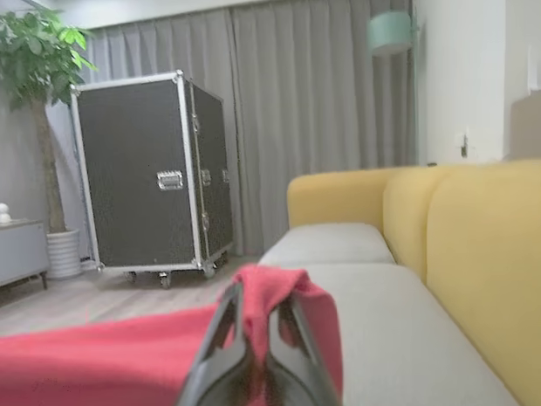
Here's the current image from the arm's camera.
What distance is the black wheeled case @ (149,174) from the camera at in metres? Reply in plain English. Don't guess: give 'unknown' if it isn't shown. I'd say 2.63 m.
